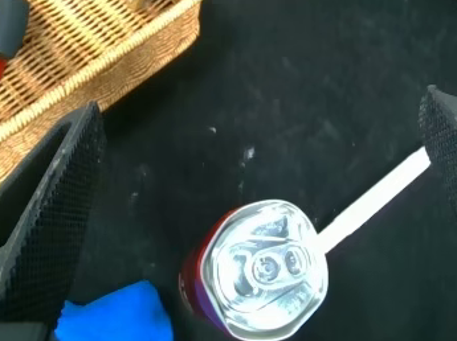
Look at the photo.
**Looking at the can, how wide is it (mm)? Leave out the unit.**
51

**Which is closer: the blue cloth at (118,328), the can?**
can

